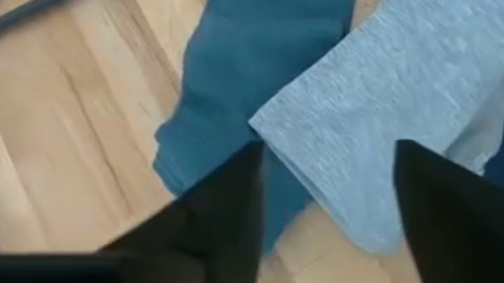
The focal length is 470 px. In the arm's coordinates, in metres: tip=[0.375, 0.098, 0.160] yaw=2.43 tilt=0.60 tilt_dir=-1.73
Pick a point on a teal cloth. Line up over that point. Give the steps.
Teal cloth: at (252, 33)
Spot straight below the gripper: (398, 151)
Error right in the picture ≈ -0.072 m
Error up in the picture ≈ 0.063 m
Picture right, in the arm's axes = (cos(yaw), sin(yaw)) = (cos(2.43), sin(2.43)) = (-0.757, 0.653)
Picture up, in the arm's axes = (-sin(yaw), cos(yaw)) = (-0.653, -0.757)
Move = error right × picture right + error up × picture up = -0.072 × (-0.757, 0.653) + 0.063 × (-0.653, -0.757) = (0.013, -0.095) m
Goal = tip + move = (0.375, 0.098) + (0.013, -0.095) = (0.388, 0.003) m
Distance to move = √(0.013² + (-0.095)²) = 0.096 m
Lined up before the move (within 0.02 m)? 0.096 ≥ 0.02, so no
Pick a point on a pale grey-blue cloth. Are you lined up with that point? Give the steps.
Pale grey-blue cloth: at (454, 33)
Spot straight below the gripper: (398, 151)
Error right in the picture ≈ 0.031 m
Error up in the picture ≈ 0.050 m
Picture right, in the arm's axes = (cos(yaw), sin(yaw)) = (cos(2.43), sin(2.43)) = (-0.757, 0.653)
Picture up, in the arm's axes = (-sin(yaw), cos(yaw)) = (-0.653, -0.757)
Move = error right × picture right + error up × picture up = 0.031 × (-0.757, 0.653) + 0.050 × (-0.653, -0.757) = (-0.056, -0.018) m
Goal = tip + move = (0.375, 0.098) + (-0.056, -0.018) = (0.319, 0.080) m
Distance to move = √((-0.056)² + (-0.018)²) = 0.059 m
Lined up (within 0.02 m)? 0.059 ≥ 0.02, so no
